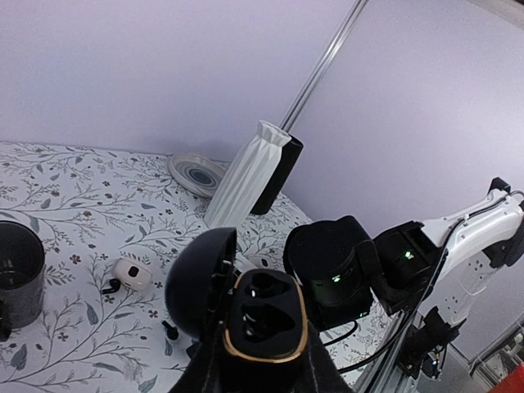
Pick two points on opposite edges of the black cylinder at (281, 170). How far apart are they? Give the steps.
Real size ~ 21.2 cm
Edge pixels: (260, 213), (297, 139)
Size in pixels = sqrt((297 - 260)**2 + (213 - 139)**2) = 83 px
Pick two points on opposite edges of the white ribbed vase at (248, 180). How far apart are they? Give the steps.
Real size ~ 7.9 cm
Edge pixels: (228, 168), (263, 189)
Size in pixels = sqrt((263 - 228)**2 + (189 - 168)**2) = 41 px
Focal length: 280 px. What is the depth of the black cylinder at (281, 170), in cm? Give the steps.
Distance = focal length * real size / size in pixels = 280 * 21.2 / 83 = 71.5 cm
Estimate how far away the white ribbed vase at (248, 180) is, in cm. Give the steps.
Distance = focal length * real size / size in pixels = 280 * 7.9 / 41 = 54.0 cm
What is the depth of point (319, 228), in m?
0.240
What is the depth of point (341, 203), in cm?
88.6
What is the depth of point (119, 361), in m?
0.252
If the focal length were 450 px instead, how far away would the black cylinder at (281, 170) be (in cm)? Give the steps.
Distance = focal length * real size / size in pixels = 450 * 21.2 / 83 = 114.9 cm
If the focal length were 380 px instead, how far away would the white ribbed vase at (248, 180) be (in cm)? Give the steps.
Distance = focal length * real size / size in pixels = 380 * 7.9 / 41 = 73.2 cm
